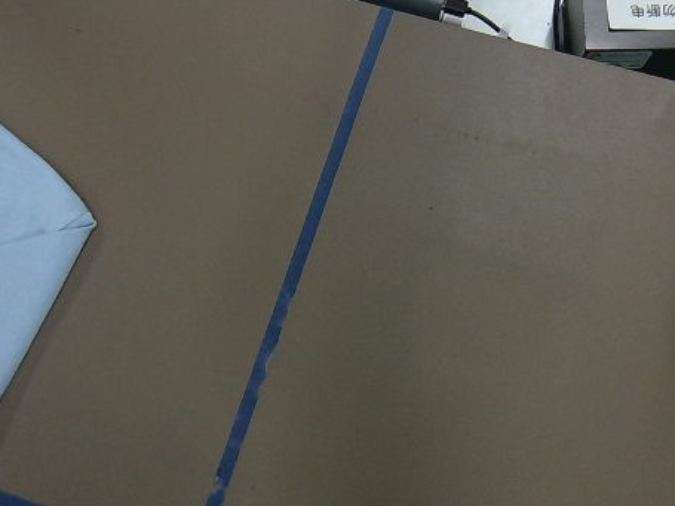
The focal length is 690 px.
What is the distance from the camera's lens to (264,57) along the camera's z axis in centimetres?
50.1

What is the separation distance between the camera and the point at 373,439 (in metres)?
0.44

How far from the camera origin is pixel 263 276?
47.2cm

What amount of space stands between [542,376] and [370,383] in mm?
112

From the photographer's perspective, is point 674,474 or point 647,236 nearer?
point 674,474

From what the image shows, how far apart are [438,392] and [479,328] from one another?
0.05 metres

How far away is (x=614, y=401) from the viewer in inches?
16.97

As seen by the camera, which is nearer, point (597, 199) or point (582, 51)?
point (597, 199)

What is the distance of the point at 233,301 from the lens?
47.2 cm

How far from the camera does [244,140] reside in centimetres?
49.2

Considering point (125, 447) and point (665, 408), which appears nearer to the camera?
point (665, 408)

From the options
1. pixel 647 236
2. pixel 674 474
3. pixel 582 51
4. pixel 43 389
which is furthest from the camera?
pixel 582 51

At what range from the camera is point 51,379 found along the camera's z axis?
1.565ft

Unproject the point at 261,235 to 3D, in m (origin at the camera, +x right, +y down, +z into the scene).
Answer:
(-0.052, -0.012, 0.478)

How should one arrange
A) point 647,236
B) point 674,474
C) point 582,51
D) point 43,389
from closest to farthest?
point 674,474, point 647,236, point 43,389, point 582,51

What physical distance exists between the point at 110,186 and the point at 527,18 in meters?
0.38

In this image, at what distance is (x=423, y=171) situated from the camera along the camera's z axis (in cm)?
47.2

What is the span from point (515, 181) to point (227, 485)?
0.905ft

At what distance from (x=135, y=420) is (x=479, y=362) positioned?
0.23m

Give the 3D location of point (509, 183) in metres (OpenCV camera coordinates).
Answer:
(0.118, -0.048, 0.464)

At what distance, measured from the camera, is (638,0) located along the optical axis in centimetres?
51.2

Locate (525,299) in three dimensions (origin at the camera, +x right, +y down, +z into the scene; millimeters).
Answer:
(125, 31, 449)

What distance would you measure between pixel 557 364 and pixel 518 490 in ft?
0.27
